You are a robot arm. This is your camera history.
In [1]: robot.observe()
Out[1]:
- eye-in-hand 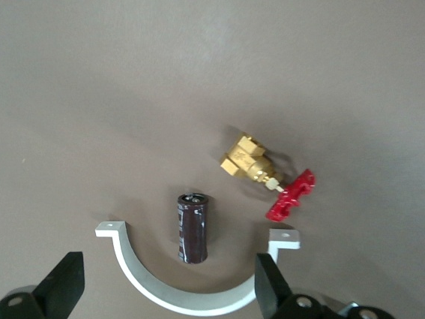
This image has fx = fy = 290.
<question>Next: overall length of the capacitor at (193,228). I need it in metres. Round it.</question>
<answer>0.07</answer>
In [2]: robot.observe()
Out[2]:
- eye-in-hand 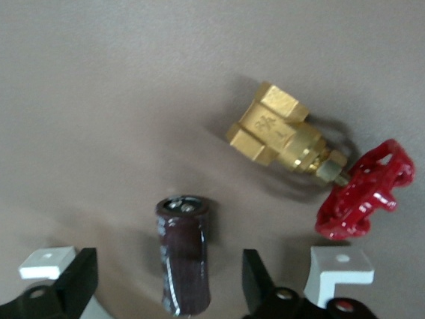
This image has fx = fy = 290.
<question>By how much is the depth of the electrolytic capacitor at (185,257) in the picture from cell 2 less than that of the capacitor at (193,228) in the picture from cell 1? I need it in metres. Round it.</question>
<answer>0.11</answer>
